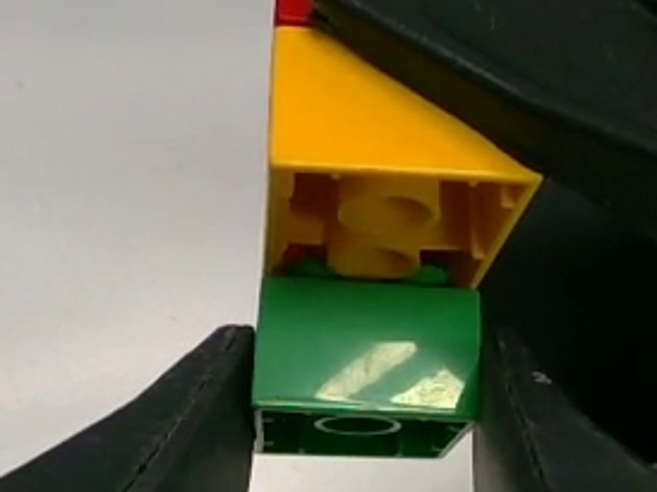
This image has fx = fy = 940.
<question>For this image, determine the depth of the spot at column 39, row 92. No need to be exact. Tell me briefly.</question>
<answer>17 inches.</answer>
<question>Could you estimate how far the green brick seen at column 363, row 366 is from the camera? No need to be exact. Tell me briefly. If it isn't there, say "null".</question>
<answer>Roughly 5 inches from the viewpoint.</answer>
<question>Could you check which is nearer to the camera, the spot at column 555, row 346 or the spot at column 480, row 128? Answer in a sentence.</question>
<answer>That's the spot at column 480, row 128.</answer>
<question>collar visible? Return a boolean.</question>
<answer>false</answer>
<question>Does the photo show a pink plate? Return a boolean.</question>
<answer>false</answer>
